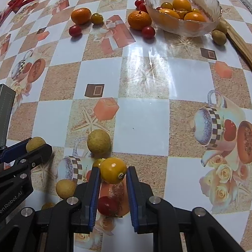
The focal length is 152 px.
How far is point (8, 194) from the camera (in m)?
0.09
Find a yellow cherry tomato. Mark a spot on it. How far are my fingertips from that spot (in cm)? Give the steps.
Where the fingertips would meet: at (113, 175), depth ≈ 12.9 cm
Yellow cherry tomato: at (113, 170), depth ≈ 11.2 cm
Ahead = object depth - fingertip depth = 11.2 - 12.9 = -1.7 cm
Right of the fingertips ≈ 0.0 cm
Down from the fingertips ≈ -0.8 cm
Straight-line distance = √(ahead² + right² + down²) = √((-1.7)² + 0.0² + (-0.8)²) = 1.9 cm
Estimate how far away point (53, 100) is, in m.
0.21
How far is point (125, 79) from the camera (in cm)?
18.6
